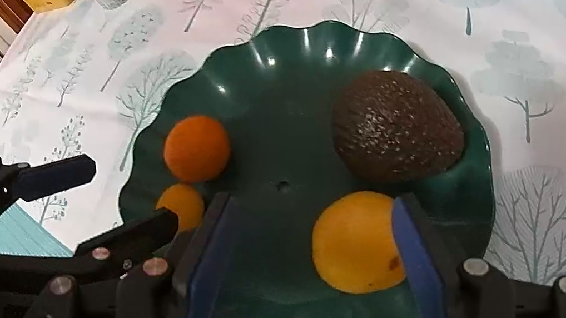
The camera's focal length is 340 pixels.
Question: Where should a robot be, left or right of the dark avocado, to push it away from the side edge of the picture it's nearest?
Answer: right

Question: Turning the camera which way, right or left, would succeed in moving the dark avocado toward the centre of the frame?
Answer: right

